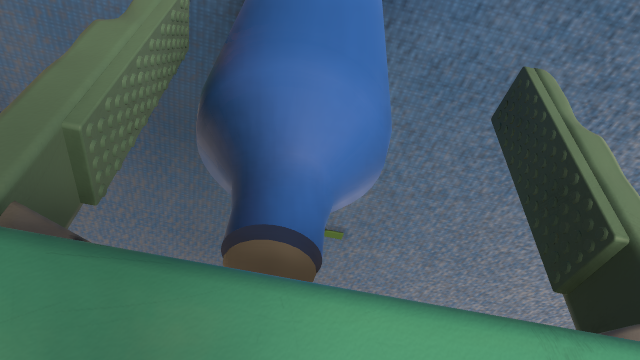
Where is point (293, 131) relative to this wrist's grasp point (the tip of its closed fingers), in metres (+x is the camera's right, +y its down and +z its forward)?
(-0.017, 0.028, -0.040)

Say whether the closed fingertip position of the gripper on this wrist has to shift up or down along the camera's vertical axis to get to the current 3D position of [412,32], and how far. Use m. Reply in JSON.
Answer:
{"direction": "up", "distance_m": 0.038}

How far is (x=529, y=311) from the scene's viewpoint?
0.407 meters

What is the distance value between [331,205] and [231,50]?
4.8cm

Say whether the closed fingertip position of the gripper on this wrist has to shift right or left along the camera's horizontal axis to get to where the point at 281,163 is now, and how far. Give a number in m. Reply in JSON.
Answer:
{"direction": "left", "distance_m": 0.020}

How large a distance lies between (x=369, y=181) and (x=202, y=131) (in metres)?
0.047

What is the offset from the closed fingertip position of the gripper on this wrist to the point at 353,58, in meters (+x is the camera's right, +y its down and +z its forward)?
(-0.002, 0.008, -0.030)

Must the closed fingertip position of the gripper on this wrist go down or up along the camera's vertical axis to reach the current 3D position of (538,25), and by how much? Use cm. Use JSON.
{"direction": "up", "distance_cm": 3.9}

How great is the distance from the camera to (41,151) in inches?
2.86

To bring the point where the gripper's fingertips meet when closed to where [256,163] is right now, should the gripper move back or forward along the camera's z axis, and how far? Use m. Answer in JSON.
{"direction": "back", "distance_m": 0.041}

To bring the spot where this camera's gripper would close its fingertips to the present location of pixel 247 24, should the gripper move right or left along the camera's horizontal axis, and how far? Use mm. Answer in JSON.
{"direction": "left", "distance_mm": 31}

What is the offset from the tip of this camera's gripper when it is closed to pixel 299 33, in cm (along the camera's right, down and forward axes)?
(-1.6, 0.2, -3.0)

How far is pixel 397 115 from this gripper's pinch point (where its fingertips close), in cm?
13.0

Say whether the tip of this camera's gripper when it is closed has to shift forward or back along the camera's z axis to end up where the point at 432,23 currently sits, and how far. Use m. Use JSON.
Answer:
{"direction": "forward", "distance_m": 0.084}

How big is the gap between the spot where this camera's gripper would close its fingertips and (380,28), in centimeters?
1.6

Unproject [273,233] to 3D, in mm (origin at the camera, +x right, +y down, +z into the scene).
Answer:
(-9, 11, 89)

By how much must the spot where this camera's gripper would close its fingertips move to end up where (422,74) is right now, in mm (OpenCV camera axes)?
(47, -20, 104)

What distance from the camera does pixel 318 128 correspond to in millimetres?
102

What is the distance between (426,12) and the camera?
221 millimetres

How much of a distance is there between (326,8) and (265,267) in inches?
2.96
